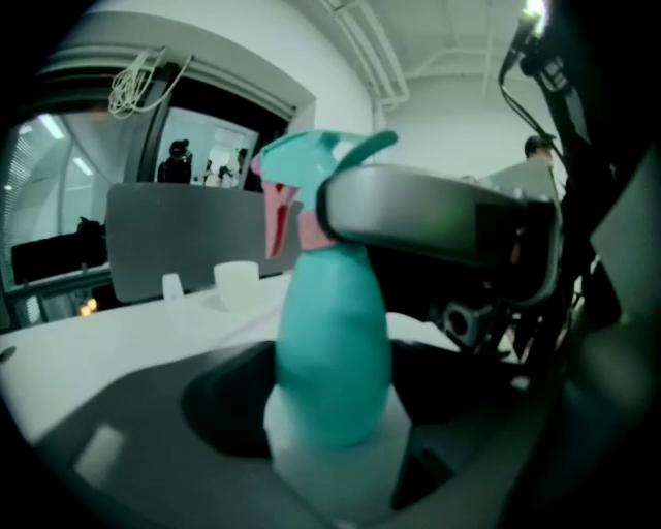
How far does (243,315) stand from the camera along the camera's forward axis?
240 mm

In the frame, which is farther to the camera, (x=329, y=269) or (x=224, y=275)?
(x=224, y=275)

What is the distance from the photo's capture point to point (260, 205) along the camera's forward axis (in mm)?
392

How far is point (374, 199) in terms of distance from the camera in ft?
0.182

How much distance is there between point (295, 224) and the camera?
1.648ft

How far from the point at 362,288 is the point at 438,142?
2.302 m

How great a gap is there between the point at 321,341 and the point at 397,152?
2.287 m

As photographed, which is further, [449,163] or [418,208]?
[449,163]

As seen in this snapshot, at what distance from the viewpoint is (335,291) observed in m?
0.075

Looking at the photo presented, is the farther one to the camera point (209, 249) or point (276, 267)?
point (276, 267)

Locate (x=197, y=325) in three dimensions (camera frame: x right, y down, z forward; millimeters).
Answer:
(-213, 96, 192)

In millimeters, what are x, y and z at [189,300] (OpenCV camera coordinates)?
(-310, 75, 264)

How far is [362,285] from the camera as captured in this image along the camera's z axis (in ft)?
0.256

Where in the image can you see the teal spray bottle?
(336, 341)

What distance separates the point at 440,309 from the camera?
0.126 meters

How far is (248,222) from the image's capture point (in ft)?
1.228

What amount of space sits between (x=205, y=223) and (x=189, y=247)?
6.4 cm

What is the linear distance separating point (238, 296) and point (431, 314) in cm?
27.9
